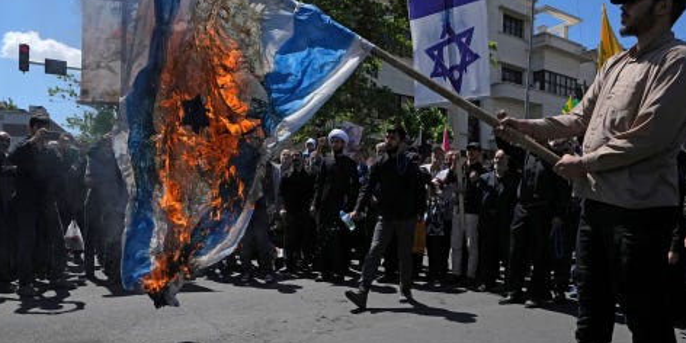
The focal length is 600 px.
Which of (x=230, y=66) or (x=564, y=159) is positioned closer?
(x=564, y=159)

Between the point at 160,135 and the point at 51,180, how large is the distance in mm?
4196

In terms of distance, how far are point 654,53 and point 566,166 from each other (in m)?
0.78

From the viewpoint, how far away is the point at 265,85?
401cm

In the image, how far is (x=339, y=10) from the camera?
1952 centimetres

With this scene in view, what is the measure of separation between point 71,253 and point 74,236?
2.37 metres

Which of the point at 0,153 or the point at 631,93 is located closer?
the point at 631,93

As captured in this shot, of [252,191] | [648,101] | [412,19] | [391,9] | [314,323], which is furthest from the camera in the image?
[391,9]

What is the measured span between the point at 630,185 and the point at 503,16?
1679 inches

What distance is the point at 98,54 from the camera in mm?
9758

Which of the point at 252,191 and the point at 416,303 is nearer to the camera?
the point at 252,191

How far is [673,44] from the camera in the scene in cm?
314

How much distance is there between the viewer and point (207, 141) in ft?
13.4

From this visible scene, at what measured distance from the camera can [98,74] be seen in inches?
395

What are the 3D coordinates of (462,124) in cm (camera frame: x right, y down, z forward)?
(812, -319, 3991)

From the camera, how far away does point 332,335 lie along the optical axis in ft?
17.2

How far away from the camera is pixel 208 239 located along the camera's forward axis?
4.02m

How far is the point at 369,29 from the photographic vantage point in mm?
20038

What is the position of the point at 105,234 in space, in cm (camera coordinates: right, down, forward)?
(-337, 90, 868)

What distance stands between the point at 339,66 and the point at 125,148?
1.65 metres

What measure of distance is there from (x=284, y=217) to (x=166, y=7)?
6.45 meters

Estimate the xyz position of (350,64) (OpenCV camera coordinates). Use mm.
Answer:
(57, -713, 4004)

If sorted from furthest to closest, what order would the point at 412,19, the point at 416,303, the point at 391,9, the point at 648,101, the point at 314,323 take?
the point at 391,9 → the point at 412,19 → the point at 416,303 → the point at 314,323 → the point at 648,101
